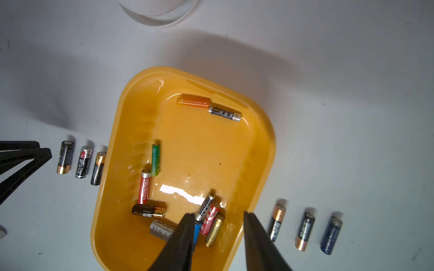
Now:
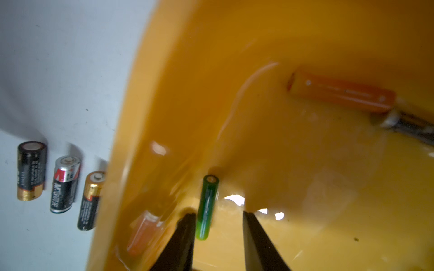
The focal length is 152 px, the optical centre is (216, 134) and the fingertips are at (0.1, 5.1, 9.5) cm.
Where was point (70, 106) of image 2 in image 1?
[89, 121]
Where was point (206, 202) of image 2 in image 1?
[154, 153]
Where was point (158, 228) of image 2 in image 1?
[133, 175]
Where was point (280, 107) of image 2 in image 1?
[179, 110]
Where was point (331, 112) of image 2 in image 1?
[197, 110]
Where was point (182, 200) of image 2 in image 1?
[143, 158]
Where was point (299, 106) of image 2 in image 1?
[185, 109]
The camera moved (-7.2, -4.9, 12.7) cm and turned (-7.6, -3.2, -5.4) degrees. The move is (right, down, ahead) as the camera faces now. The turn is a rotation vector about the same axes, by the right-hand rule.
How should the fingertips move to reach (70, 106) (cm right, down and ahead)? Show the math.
Match in image 1: (89, 121)
Lens distortion: small
Corrected for the turn = (89, 121) rotated by (7.6, 3.2, 5.4) degrees = (103, 90)
Parallax in x = 103 - 70 = 33 px
Pixels from centre = 103 - 216 = -113 px
Depth = (focal length * move right - pixels from centre * move ahead) / parallax = (152 * (-7.2) - (-113) * 12.7) / 33 = (-1094.4 - (-1435.1)) / 33 = 340.7 / 33 = 10.3 cm
Right of the camera = (x - centre x) * depth / focal length = (70 - 216) * 10.3 / 152 = -9.9 cm
Down from the camera = (y - centre y) * depth / focal length = (106 - 134) * 10.3 / 152 = -1.9 cm
Offset = (right, down, depth) - fingertips = (-9.9, -1.9, 10.3) - (0.1, 5.1, 9.5) = (-10.0, -7.0, 0.8) cm
Would closing now pinch that exact spot? no
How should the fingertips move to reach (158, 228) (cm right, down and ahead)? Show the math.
Match in image 1: (133, 175)
Lens distortion: small
Corrected for the turn = (133, 175) rotated by (7.6, 3.2, 5.4) degrees = (143, 146)
Parallax in y = 146 - 228 = -82 px
Pixels from centre = 146 - 134 = 12 px
Depth = (focal length * move down - pixels from centre * move ahead) / parallax = (152 * (-4.9) - 12 * 12.7) / (-82) = (-744.8 - 152.4) / (-82) = -897.2 / (-82) = 10.9 cm
Right of the camera ~ -4.2 cm
Down from the camera ~ 6.3 cm
Offset = (right, down, depth) - fingertips = (-4.2, 6.3, 10.9) - (0.1, 5.1, 9.5) = (-4.3, 1.2, 1.4) cm
Would closing now pinch that exact spot? maybe
